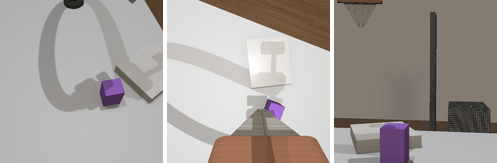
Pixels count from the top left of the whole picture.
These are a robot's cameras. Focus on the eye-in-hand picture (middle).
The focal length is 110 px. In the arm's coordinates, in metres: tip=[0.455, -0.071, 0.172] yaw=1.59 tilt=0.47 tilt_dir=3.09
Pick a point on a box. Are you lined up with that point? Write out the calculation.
Box: pixel (269, 61)
Spot straight below the gripper: (254, 92)
Gap right in the image ≈ 0.052 m
Gap up in the image ≈ 0.111 m
Image right, in the arm's axes = (cos(yaw), sin(yaw)) = (cos(1.59), sin(1.59)) = (-0.019, 1.000)
Image up, in the arm's axes = (-sin(yaw), cos(yaw)) = (-1.000, -0.019)
Move = gap right * image right + gap up * image up = 0.052 * (-0.019, 1.000) + 0.111 * (-1.000, -0.019) = (-0.112, 0.050) m
Target = tip + move = (0.455, -0.071) + (-0.112, 0.050) = (0.343, -0.021) m
Distance to move = sqrt((-0.112)^2 + 0.050^2) = 0.123 m
Lined up (within 0.02 m)? 0.123 >= 0.02, so no
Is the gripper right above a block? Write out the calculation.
Block: pixel (275, 108)
Spot straight below the gripper: (254, 92)
Gap right in the image ≈ 0.062 m
Gap up in the image ≈ -0.043 m
Image right, in the arm's axes = (cos(yaw), sin(yaw)) = (cos(1.59), sin(1.59)) = (-0.019, 1.000)
Image up, in the arm's axes = (-sin(yaw), cos(yaw)) = (-1.000, -0.019)
Move = gap right * image right + gap up * image up = 0.062 * (-0.019, 1.000) + (-0.043) * (-1.000, -0.019) = (0.042, 0.063) m
Target = tip + move = (0.455, -0.071) + (0.042, 0.063) = (0.497, -0.008) m
Distance to move = sqrt(0.042^2 + 0.063^2) = 0.076 m
Lined up (within 0.02 m)? 0.076 >= 0.02, so no
